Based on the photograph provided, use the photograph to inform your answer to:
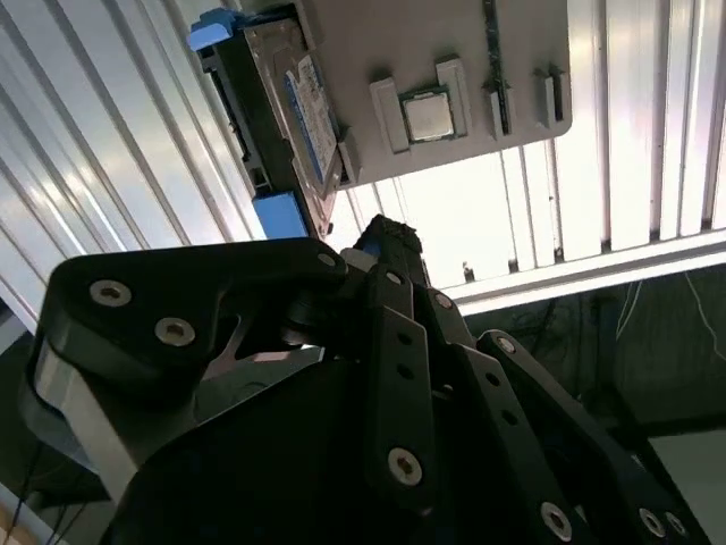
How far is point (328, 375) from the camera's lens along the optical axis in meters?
0.087

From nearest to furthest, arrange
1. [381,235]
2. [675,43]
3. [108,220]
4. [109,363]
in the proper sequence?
[109,363], [381,235], [675,43], [108,220]

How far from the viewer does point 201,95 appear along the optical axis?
33.9 centimetres

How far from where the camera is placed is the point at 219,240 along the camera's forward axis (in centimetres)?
40.6

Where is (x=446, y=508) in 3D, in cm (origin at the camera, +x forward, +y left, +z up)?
(7.1, -1.3, -3.8)

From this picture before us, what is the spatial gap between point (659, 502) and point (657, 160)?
0.344 m

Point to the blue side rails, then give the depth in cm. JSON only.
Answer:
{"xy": [278, 212], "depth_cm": 21.1}

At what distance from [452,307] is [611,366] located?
5.480ft

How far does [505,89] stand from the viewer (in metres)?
0.300

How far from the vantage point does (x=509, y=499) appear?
7.0 cm

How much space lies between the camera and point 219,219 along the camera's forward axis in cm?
39.7

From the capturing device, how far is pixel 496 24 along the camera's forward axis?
29.2cm

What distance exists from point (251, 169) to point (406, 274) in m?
0.103

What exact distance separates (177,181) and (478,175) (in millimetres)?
249

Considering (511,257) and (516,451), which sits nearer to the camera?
(516,451)

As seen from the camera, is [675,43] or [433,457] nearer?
[433,457]

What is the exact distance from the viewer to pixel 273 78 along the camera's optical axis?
0.198m

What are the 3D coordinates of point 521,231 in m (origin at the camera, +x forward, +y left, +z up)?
(0.387, -0.138, 0.033)
